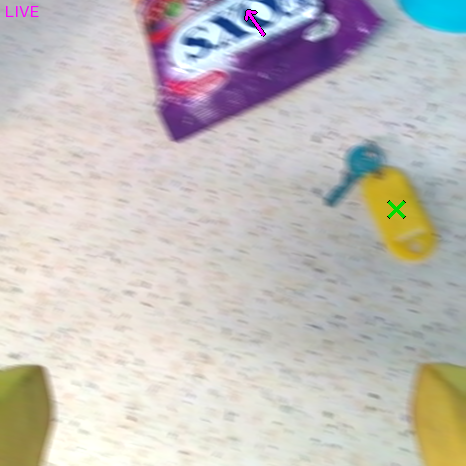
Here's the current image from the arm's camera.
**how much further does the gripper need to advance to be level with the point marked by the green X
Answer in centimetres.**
14.7

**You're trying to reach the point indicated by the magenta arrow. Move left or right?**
right

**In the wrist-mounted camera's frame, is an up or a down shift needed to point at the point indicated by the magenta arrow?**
up

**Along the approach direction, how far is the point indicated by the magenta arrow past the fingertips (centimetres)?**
22.9

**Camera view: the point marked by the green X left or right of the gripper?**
right

